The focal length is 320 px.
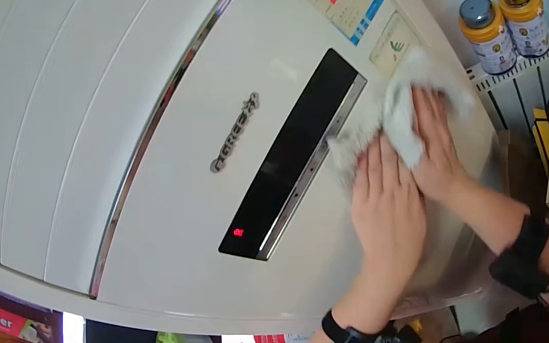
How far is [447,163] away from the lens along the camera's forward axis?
0.301 meters

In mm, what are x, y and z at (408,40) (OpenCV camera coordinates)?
(141, -141, 298)

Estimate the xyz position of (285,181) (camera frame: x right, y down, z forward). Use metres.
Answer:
(0.010, 0.009, 0.291)

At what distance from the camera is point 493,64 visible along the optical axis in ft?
1.830

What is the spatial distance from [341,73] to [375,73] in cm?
4.4

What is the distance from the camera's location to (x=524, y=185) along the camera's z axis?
0.746 meters

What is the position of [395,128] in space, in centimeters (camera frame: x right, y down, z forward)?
(11.6, -4.1, 28.5)

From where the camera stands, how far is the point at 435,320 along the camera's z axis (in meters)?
0.943

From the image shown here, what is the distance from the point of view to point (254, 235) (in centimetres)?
30.0

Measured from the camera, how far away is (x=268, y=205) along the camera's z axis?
29.3cm

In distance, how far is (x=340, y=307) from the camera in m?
0.323

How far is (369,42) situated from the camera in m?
0.274

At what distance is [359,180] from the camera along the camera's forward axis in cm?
31.5
